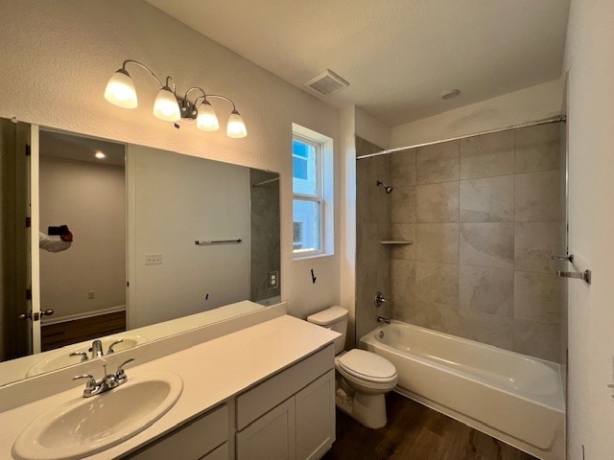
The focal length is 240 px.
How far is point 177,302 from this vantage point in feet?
4.50

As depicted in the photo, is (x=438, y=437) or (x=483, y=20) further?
(x=438, y=437)

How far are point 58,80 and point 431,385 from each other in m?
2.90

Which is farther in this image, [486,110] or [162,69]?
[486,110]

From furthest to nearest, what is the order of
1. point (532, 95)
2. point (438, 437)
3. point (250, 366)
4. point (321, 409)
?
1. point (532, 95)
2. point (438, 437)
3. point (321, 409)
4. point (250, 366)

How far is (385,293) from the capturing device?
2705 millimetres

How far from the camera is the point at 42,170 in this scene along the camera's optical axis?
3.29ft

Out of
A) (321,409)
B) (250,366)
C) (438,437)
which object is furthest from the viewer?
(438,437)

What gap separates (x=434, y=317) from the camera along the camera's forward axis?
2.53 m

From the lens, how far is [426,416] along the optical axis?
188 cm

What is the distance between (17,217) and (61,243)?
0.54 ft

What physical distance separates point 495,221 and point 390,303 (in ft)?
4.32

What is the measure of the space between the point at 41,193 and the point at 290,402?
1.44 metres

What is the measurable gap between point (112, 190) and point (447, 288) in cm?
278

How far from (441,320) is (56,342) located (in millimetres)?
2863

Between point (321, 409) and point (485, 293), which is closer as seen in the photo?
point (321, 409)

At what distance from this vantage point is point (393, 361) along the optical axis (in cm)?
213

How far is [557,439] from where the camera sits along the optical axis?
148cm

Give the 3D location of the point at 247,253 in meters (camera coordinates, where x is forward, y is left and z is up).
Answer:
(1.69, 0.41, -0.16)

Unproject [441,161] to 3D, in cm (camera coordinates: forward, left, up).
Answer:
(246, -136, 69)

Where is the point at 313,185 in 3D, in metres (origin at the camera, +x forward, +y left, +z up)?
(2.38, -0.06, 0.43)

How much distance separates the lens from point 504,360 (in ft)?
6.96

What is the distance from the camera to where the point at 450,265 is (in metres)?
2.43
